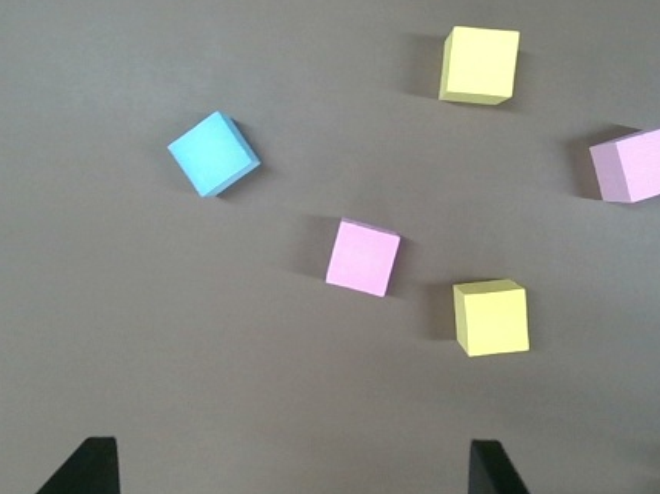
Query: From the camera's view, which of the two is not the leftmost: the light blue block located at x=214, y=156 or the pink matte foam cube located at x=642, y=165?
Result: the pink matte foam cube
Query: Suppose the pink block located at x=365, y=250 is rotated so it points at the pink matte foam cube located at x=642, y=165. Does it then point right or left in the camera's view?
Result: right
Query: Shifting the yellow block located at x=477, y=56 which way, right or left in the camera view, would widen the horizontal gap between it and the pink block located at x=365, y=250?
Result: right
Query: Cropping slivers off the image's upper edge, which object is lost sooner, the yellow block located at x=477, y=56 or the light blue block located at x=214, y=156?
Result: the yellow block
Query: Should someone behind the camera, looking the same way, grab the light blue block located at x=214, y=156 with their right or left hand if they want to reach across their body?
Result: right
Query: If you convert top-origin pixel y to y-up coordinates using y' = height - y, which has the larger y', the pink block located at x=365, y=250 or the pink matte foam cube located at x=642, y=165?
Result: the pink matte foam cube
